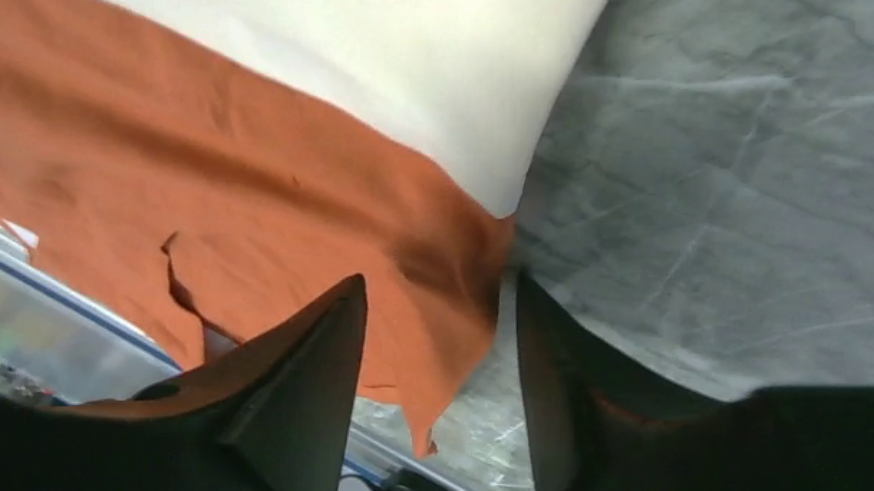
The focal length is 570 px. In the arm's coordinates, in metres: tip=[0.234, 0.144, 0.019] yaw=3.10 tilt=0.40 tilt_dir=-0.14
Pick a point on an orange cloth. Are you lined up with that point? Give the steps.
Orange cloth: at (175, 178)
Spot straight below the gripper: (445, 277)
Gap right in the picture ~ -0.089 m
Gap up in the picture ~ 0.005 m
Picture right, in the arm's axes = (cos(yaw), sin(yaw)) = (cos(3.10), sin(3.10)) = (-0.999, 0.042)
Picture up, in the arm's axes = (-sin(yaw), cos(yaw)) = (-0.042, -0.999)
Move = gap right * picture right + gap up * picture up = -0.089 * (-0.999, 0.042) + 0.005 * (-0.042, -0.999) = (0.089, -0.009) m
New position = tip + move = (0.234, 0.144) + (0.089, -0.009) = (0.323, 0.135) m
Distance to move = sqrt(0.089**2 + (-0.009)**2) = 0.089 m
Lined up (within 0.02 m)? 0.089 >= 0.02, so no
